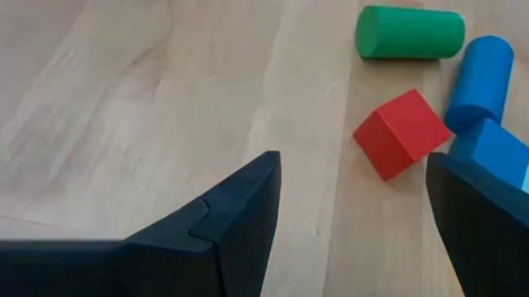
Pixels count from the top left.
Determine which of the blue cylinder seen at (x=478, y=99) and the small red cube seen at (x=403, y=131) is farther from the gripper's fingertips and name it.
blue cylinder

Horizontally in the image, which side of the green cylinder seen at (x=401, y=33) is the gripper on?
left

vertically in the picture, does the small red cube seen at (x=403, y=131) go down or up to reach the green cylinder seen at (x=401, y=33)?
up

